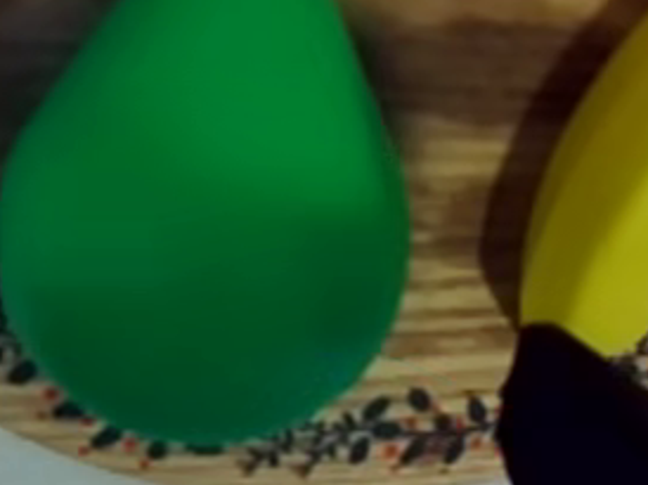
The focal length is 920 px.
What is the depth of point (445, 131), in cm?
18.8
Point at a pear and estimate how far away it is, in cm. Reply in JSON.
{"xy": [204, 233], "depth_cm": 13.9}
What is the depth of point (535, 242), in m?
0.184
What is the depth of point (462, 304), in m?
0.205
